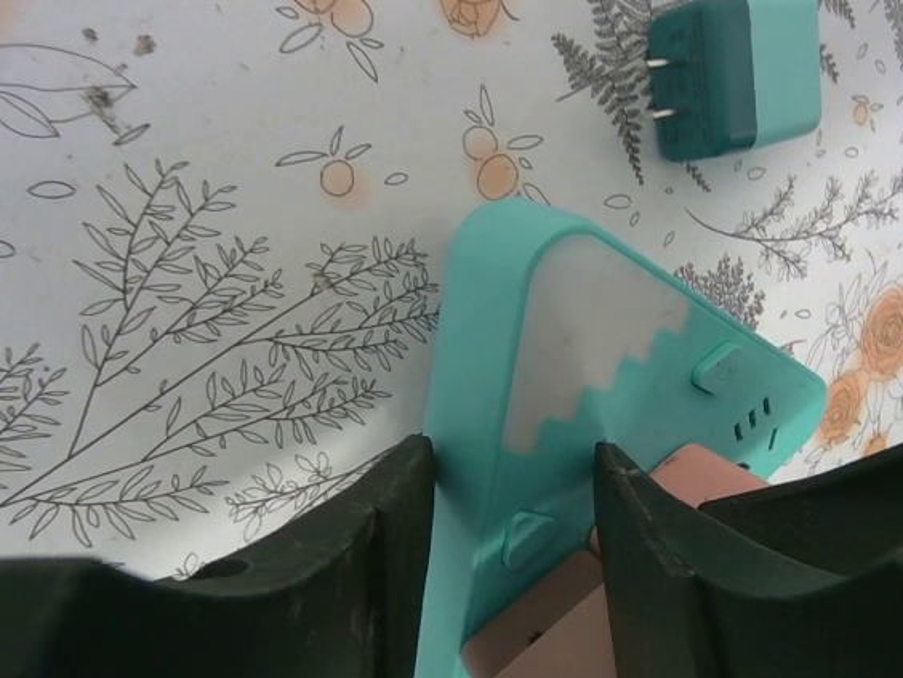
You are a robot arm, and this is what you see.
**Question:** Suppose the loose teal plug at pixel (729, 76) leans over sideways onto the strip at pixel (482, 342). Which side of the loose teal plug at pixel (729, 76) should be propped, left or right, camera's view?
[A] right [B] left
**Answer:** [B]

**Question:** From the camera's point of view, which way should the gripper move to reach the loose teal plug at pixel (729, 76), left or right?
[A] left [B] right
**Answer:** [B]

**Question:** With y growing downward, would a filter keeping objects whose y is smaller than the y of the loose teal plug at pixel (729, 76) keep the pink plug at pixel (553, 662)?
[A] yes [B] no
**Answer:** [B]

**Question:** Looking from the bottom of the picture upward, is the strip at pixel (482, 342) seen earlier than the pink plug at pixel (553, 662)?
[A] yes [B] no
**Answer:** [B]

